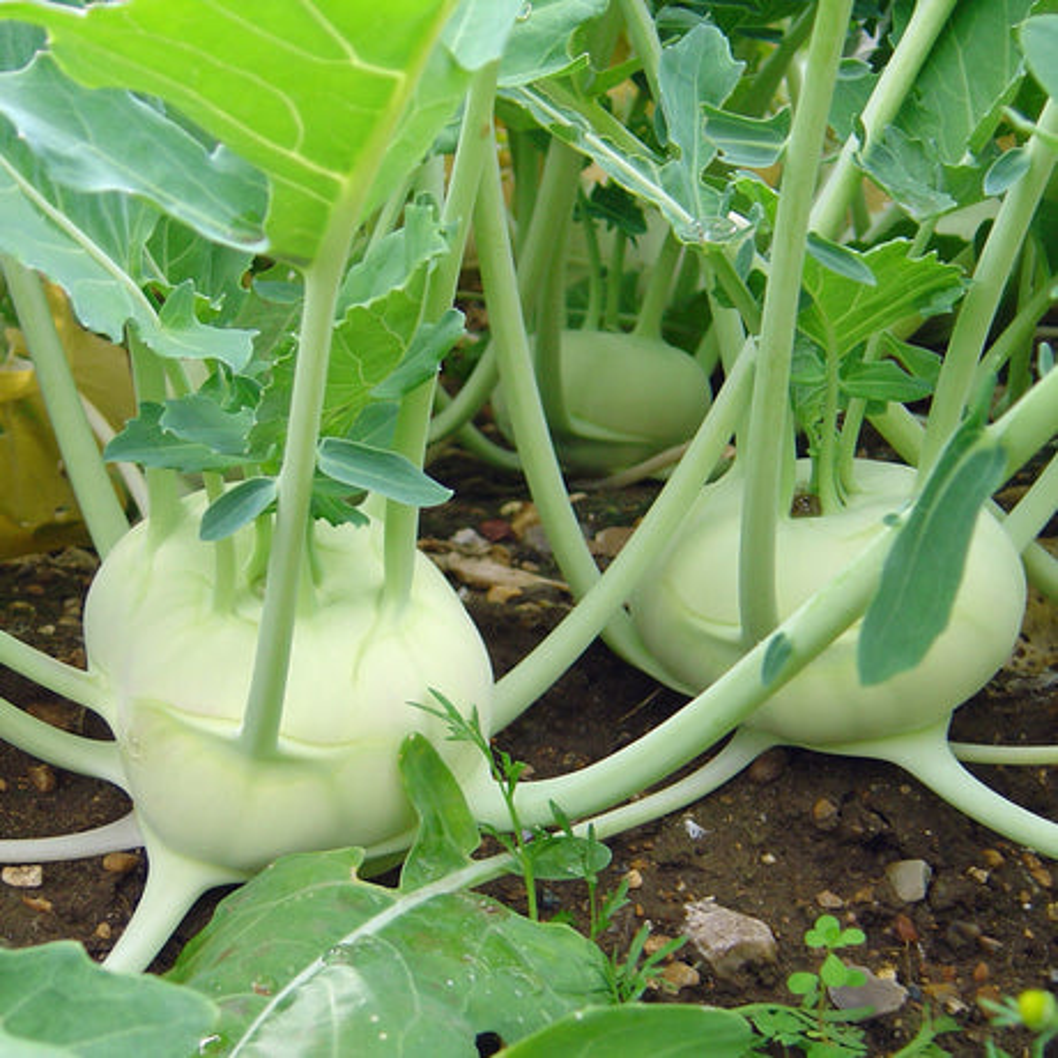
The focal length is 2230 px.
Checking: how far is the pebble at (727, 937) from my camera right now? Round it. 0.54 meters
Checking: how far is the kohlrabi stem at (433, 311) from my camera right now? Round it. 0.52 meters
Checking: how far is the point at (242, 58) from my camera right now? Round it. 0.40 meters
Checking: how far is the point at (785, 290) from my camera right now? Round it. 0.51 meters
